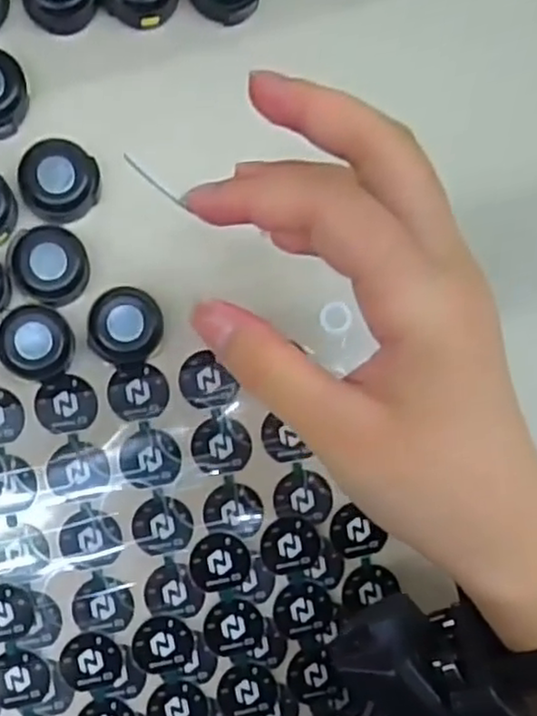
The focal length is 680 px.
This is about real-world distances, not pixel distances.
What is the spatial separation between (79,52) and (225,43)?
0.195 ft

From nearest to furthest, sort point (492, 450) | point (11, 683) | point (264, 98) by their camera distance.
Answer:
point (492, 450) → point (264, 98) → point (11, 683)

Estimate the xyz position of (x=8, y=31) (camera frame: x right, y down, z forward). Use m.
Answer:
(-0.103, -0.126, 0.280)

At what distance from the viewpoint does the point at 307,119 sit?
19.4 centimetres

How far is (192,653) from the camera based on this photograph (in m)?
0.258

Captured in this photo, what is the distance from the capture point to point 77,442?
0.263 metres

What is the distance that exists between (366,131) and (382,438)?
0.077 meters

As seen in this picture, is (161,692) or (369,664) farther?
(161,692)

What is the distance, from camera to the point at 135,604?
0.257 m

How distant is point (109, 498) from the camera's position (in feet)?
0.859

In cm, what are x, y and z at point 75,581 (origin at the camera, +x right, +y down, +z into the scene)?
(-7.6, 8.8, 25.4)

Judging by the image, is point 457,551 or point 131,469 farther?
point 131,469

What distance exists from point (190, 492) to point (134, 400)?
4.4 cm

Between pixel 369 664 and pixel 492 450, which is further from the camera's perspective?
pixel 369 664

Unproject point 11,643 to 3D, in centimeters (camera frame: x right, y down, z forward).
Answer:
(-10.0, 11.1, 24.4)

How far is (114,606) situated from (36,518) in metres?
0.047

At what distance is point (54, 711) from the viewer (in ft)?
0.802

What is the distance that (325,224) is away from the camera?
17.2 cm

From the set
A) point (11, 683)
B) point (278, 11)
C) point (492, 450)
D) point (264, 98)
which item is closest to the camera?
point (492, 450)

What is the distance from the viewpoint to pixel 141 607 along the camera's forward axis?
25.7cm

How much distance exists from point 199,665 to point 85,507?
0.078 meters

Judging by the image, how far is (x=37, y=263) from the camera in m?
0.259

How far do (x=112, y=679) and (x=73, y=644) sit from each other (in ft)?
0.069
